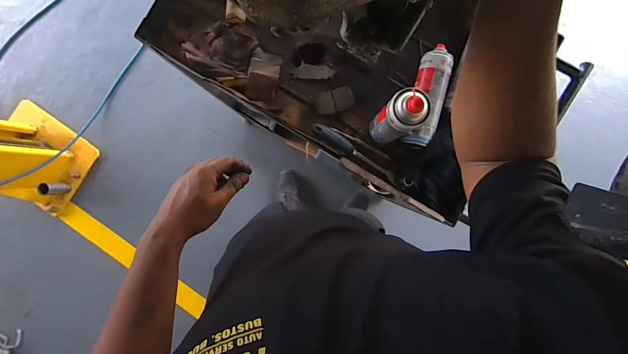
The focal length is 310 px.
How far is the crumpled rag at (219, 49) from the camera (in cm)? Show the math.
Edges: (180, 46), (258, 46)
Real size parallel to the image plane ≈ 17.1 cm
Apparent size = 258 - 180 = 78 px
Distance = focal length · real size / apparent size = 310 · 17.1 / 78 = 68.0 cm
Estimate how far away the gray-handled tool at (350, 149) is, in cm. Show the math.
Edges: (314, 131), (389, 171)
Real size parallel to the image plane ≈ 18.5 cm
Apparent size = √((389 - 314)² + (171 - 131)²) = 85 px
Distance = focal length · real size / apparent size = 310 · 18.5 / 85 = 67.5 cm
